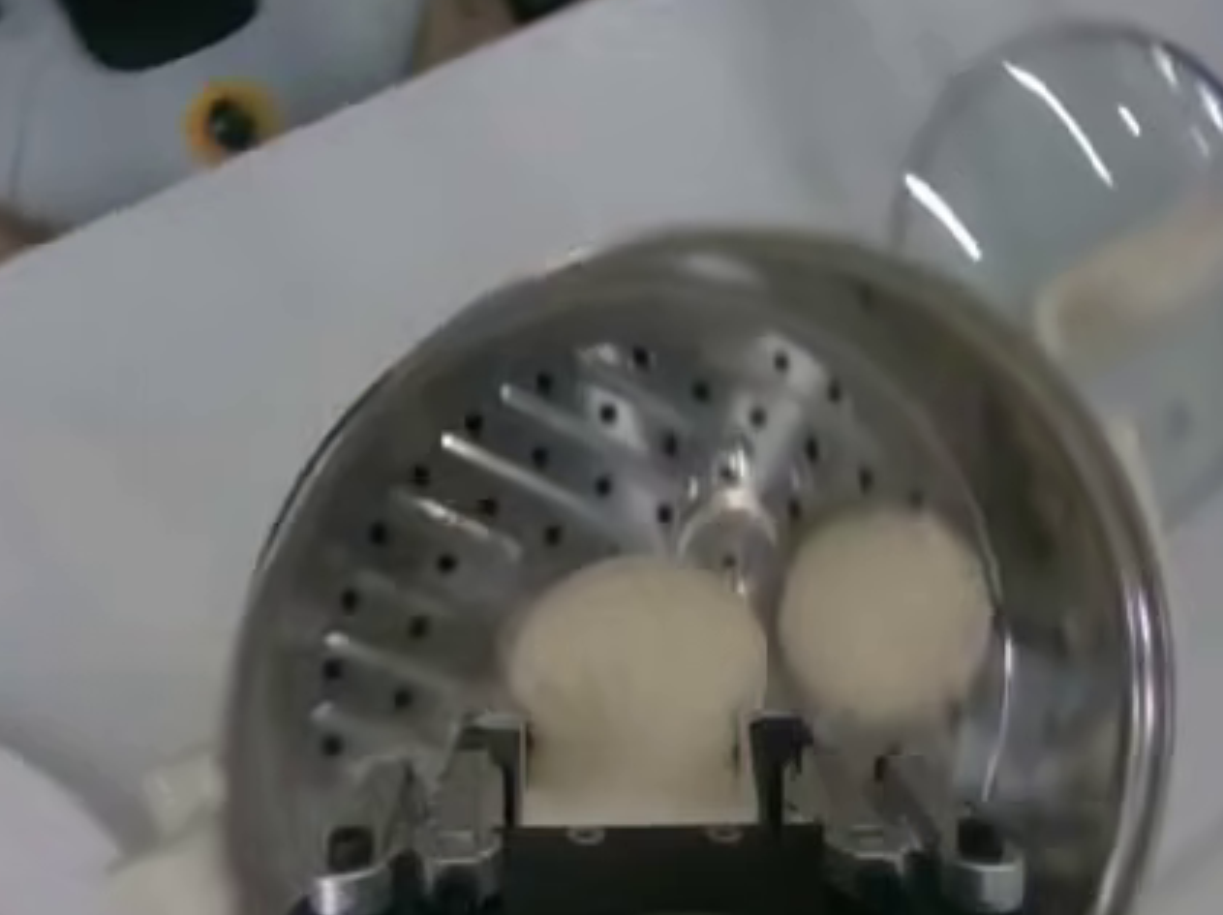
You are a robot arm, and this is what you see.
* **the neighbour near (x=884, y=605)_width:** 7.1 centimetres
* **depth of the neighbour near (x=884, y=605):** 31.8 centimetres
